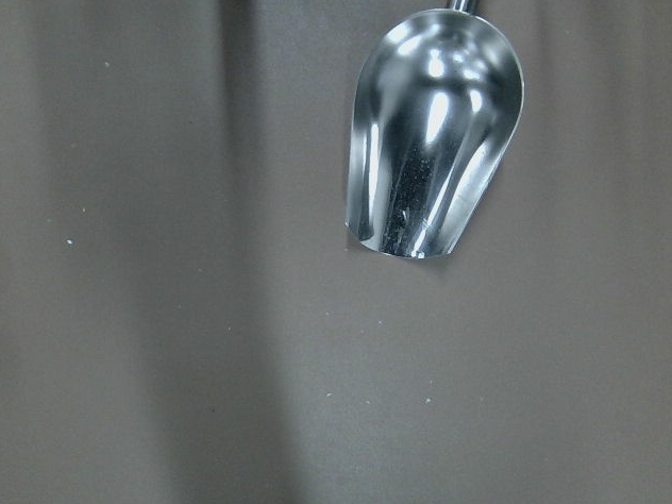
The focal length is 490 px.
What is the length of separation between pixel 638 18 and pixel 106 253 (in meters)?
0.376

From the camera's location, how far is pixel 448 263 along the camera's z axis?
32.5 cm

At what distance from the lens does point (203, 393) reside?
0.330m

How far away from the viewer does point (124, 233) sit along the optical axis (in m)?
0.322

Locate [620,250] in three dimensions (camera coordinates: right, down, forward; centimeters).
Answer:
(18.8, -0.1, 32.4)

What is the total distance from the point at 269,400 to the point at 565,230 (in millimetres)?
226

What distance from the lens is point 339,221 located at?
322 mm

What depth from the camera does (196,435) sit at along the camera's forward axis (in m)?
0.332

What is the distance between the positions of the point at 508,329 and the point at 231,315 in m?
0.185

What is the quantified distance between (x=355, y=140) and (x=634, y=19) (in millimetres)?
197

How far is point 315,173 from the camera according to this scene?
0.320m

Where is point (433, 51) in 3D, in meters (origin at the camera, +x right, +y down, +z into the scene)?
(0.057, -0.117, 0.285)

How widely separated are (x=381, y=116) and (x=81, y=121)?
193 millimetres

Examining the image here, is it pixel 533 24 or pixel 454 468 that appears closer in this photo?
pixel 533 24

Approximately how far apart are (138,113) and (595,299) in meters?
0.324

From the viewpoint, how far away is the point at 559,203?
0.322 m

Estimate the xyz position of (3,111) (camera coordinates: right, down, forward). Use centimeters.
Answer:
(-21.5, -9.1, 31.6)

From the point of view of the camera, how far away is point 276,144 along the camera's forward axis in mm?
318

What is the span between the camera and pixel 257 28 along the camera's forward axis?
31.3cm
